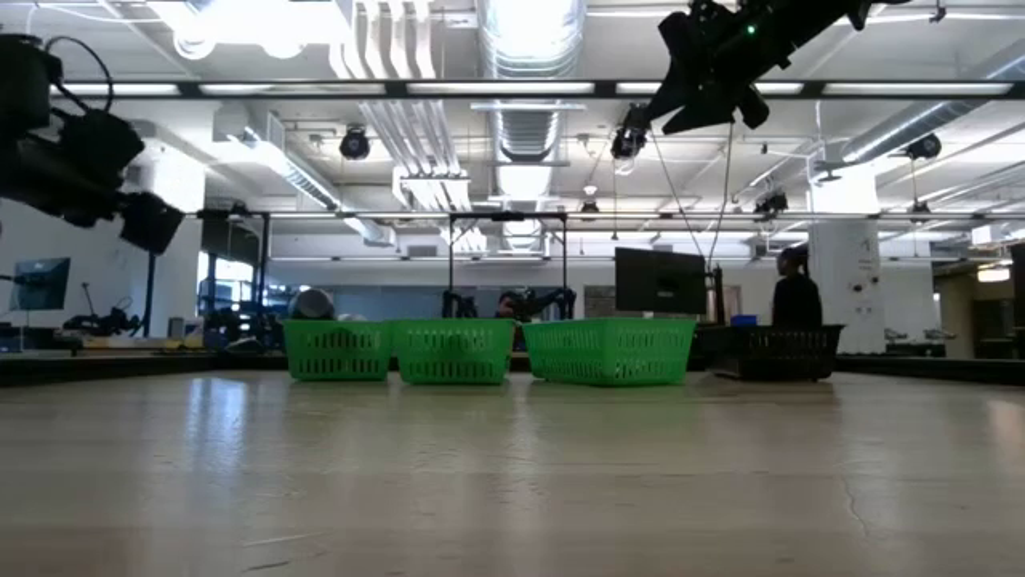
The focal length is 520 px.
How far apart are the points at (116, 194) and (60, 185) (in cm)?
6.9
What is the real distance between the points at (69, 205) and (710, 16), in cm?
66.6
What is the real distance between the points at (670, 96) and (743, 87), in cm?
7.5
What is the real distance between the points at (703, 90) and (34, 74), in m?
0.657
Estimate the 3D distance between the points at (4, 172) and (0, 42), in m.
0.113
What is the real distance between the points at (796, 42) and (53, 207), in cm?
72.6
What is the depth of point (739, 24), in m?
0.528
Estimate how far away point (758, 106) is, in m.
0.585
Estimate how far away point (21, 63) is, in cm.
44.9
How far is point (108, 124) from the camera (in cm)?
53.4
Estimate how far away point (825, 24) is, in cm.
49.4
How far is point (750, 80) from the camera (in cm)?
54.0
